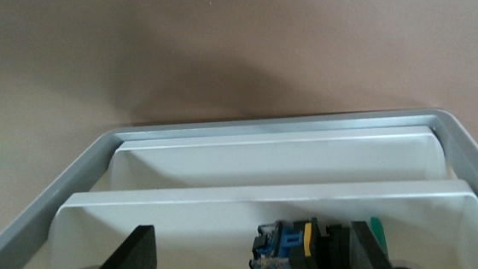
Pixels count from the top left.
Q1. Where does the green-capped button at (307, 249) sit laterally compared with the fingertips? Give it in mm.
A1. 28 mm right, more or less.

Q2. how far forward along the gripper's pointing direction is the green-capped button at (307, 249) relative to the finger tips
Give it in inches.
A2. About 0.5 in along the axis.

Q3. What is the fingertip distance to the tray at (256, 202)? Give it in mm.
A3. I'd put it at 31 mm.

